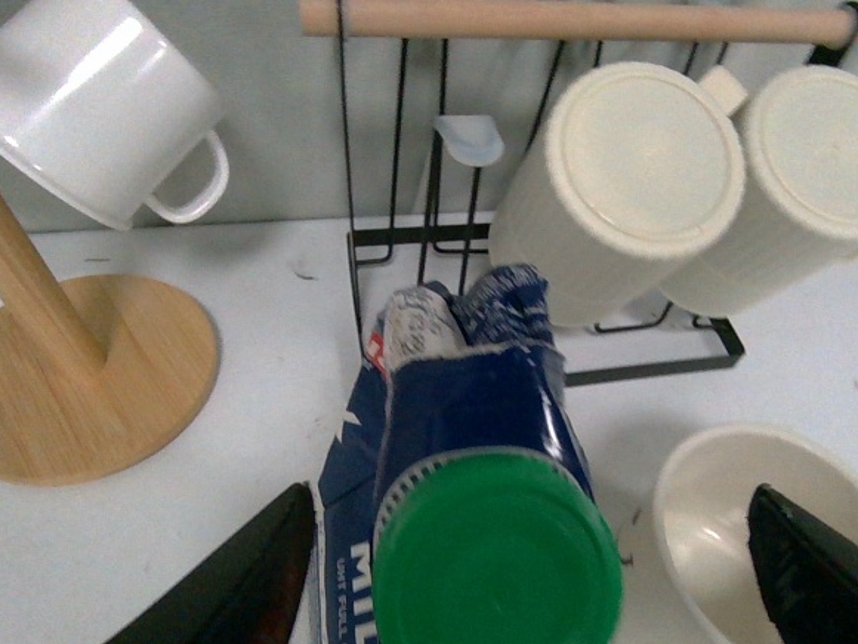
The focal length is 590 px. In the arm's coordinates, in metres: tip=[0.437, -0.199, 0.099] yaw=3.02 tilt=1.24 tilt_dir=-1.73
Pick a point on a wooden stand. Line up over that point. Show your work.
Wooden stand: at (82, 372)
Where the gripper would land: (517, 488)
Offset right in the image ≈ -0.175 m
Offset up in the image ≈ 0.127 m
Image right, in the arm's axes = (cos(yaw), sin(yaw)) = (cos(3.02), sin(3.02)) = (-0.993, 0.121)
Image up, in the arm's axes = (-sin(yaw), cos(yaw)) = (-0.121, -0.993)
Move = offset right × image right + offset up × image up = -0.175 × (-0.993, 0.121) + 0.127 × (-0.121, -0.993) = (0.158, -0.147) m
New position = tip + move = (0.437, -0.199) + (0.158, -0.147) = (0.595, -0.346) m
Distance to move = √(0.158² + (-0.147)²) = 0.216 m
Lined up already (within 0.02 m)? 0.216 ≥ 0.02, so no
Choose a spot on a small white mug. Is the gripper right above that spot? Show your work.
Small white mug: at (104, 111)
Where the gripper would land: (517, 488)
Offset right in the image ≈ -0.129 m
Offset up in the image ≈ 0.139 m
Image right, in the arm's axes = (cos(yaw), sin(yaw)) = (cos(3.02), sin(3.02)) = (-0.993, 0.121)
Image up, in the arm's axes = (-sin(yaw), cos(yaw)) = (-0.121, -0.993)
Move = offset right × image right + offset up × image up = -0.129 × (-0.993, 0.121) + 0.139 × (-0.121, -0.993) = (0.111, -0.154) m
New position = tip + move = (0.437, -0.199) + (0.111, -0.154) = (0.548, -0.353) m
Distance to move = √(0.111² + (-0.154)²) = 0.190 m
Lined up (within 0.02 m)? 0.190 ≥ 0.02, so no
